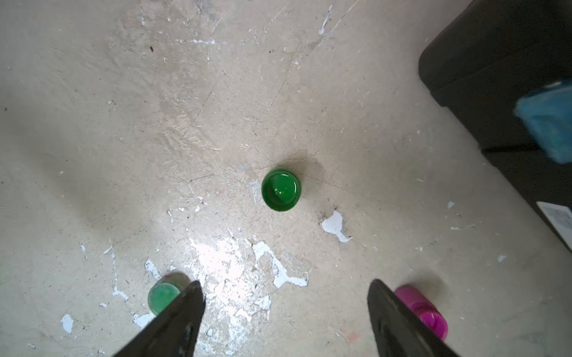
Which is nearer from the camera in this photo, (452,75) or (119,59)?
(452,75)

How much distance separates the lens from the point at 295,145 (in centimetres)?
18.6

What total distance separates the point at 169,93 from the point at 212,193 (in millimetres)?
93

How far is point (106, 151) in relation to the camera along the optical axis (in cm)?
18.5

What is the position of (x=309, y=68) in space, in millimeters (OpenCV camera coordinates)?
(22, -93, 182)

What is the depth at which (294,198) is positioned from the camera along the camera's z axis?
154 mm

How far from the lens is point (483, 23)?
0.376ft

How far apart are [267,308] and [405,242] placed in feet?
0.478

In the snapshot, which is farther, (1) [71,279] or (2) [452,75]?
(1) [71,279]

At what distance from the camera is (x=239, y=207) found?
7.43 inches

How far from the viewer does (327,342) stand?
19.8 cm

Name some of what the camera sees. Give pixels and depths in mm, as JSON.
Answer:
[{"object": "green jar", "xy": [280, 190], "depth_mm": 159}]

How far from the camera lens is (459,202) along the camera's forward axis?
0.190 m

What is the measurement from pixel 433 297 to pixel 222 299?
0.205 metres

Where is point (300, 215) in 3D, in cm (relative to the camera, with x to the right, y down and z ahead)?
(1.5, 3.3, 19.0)

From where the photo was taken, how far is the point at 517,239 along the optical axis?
19.2 cm

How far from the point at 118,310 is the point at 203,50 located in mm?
244

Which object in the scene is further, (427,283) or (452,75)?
(427,283)
